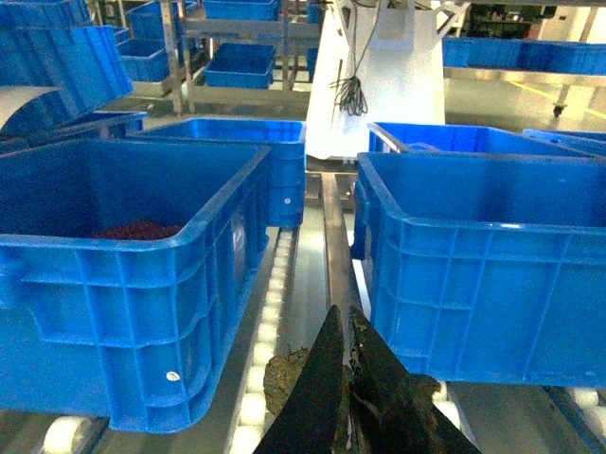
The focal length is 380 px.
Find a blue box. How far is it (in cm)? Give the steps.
Pixel: (77, 61)
Opposite edges: (64, 29), (68, 121)
Size in pixels = sqrt((68 - 64)**2 + (121 - 29)**2) = 92 px
Physical size ~ 18.6 cm
Distance = focal length * physical size / size in pixels = 380 * 18.6 / 92 = 76.8 cm
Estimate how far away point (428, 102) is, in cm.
131.8
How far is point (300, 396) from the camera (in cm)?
7.0
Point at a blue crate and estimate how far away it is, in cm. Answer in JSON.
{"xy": [120, 314], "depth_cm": 26.0}
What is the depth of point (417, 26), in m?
1.246
